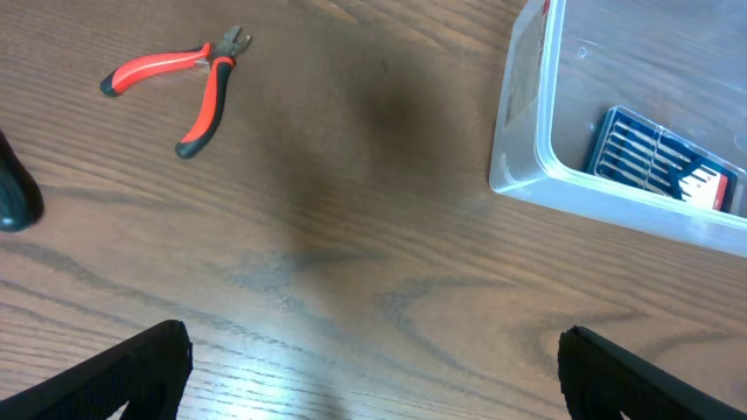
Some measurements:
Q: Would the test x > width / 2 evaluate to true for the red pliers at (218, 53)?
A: No
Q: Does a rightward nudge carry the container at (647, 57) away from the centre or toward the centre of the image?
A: Away from the centre
